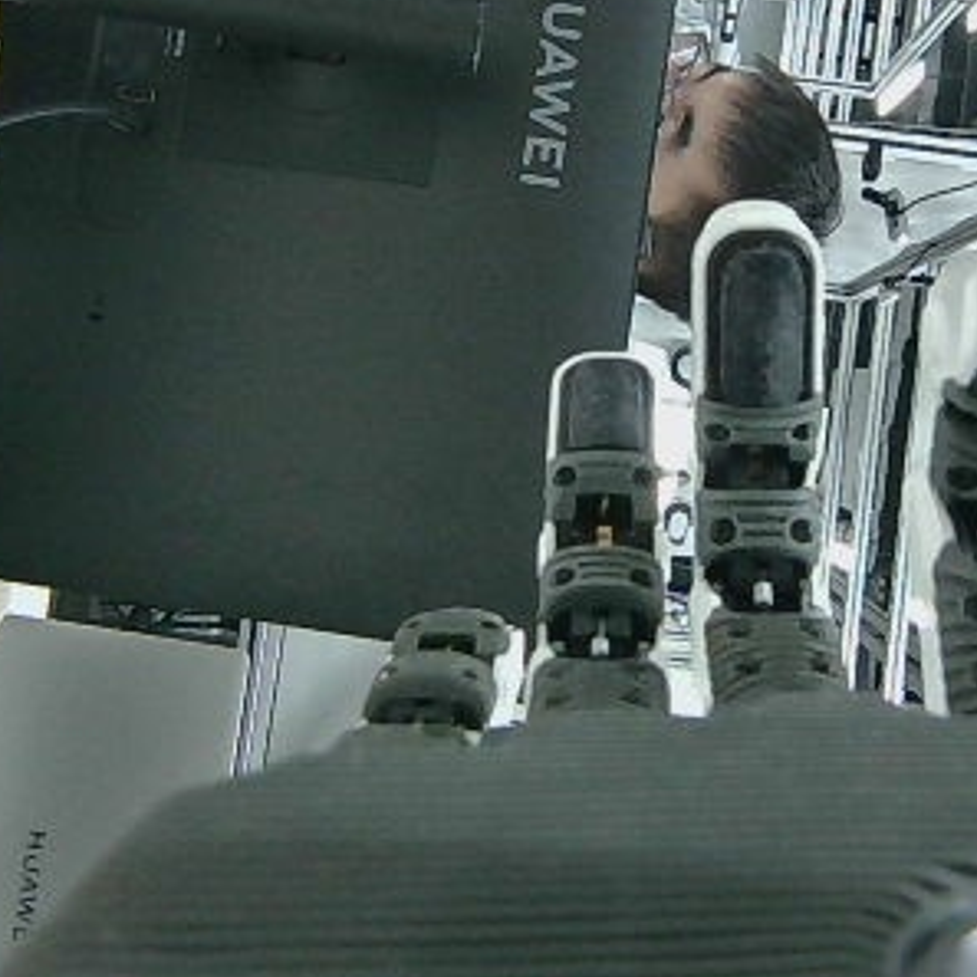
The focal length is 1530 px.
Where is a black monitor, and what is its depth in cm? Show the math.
Location: (264, 324)
Opposite edges: (0, 15), (651, 111)
Span in pixels = sqrt((651 - 0)^2 + (111 - 15)^2) = 658 px
Actual span ≈ 31.9 cm
Depth = focal length * actual span / span in pixels = 1530 * 31.9 / 658 = 74.2 cm
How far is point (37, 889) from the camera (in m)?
0.881
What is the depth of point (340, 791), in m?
0.114
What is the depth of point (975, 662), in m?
0.178
